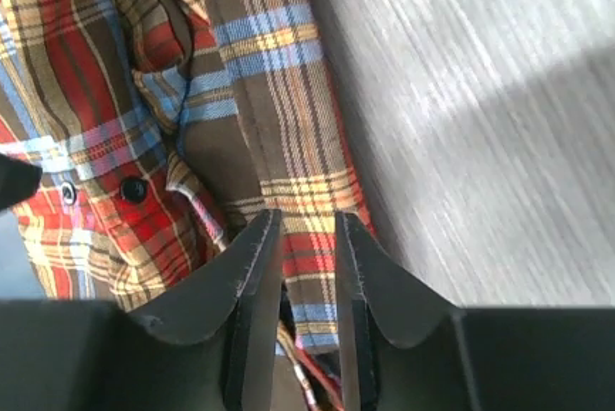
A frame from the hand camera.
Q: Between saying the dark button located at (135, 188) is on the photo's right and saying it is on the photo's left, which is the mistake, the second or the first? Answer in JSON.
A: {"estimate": "the first"}
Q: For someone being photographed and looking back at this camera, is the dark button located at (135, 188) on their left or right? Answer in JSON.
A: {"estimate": "right"}
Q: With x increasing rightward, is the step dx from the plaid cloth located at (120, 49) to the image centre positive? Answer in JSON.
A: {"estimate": "yes"}
